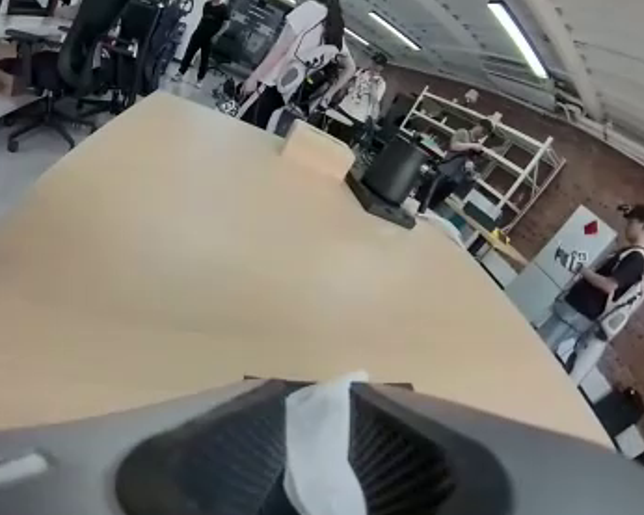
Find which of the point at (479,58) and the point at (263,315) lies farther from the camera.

point at (479,58)

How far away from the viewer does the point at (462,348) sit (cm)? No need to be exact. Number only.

39

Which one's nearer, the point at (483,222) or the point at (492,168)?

point at (483,222)

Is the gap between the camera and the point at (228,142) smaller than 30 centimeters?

No.

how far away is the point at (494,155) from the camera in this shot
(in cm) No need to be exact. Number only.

340

